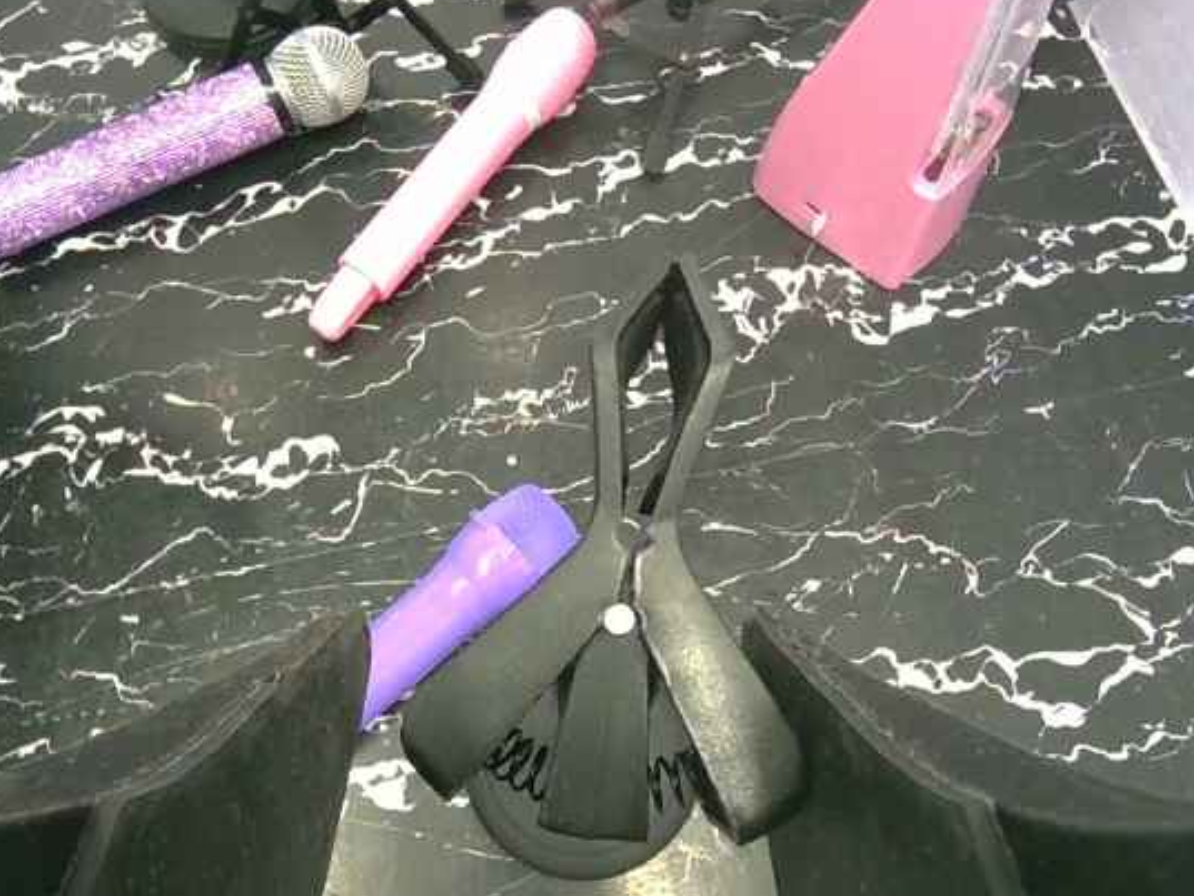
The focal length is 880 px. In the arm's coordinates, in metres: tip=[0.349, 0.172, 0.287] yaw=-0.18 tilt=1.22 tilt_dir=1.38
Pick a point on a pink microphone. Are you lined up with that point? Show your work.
Pink microphone: pixel (536, 76)
Going straight down, the gripper lands at: (550, 629)
Error right in the image ≈ -0.007 m
Error up in the image ≈ 0.364 m
Image right, in the arm's axes = (cos(yaw), sin(yaw)) = (cos(-0.18), sin(-0.18)) = (0.984, -0.179)
Image up, in the arm's axes = (-sin(yaw), cos(yaw)) = (0.179, 0.984)
Move = error right · image right + error up · image up = -0.007 · (0.984, -0.179) + 0.364 · (0.179, 0.984) = (0.058, 0.359) m
Goal = tip + move = (0.349, 0.172) + (0.058, 0.359) = (0.407, 0.531) m
Distance to move = √(0.058² + 0.359²) = 0.364 m
Lined up (within 0.02 m)? 0.364 ≥ 0.02, so no
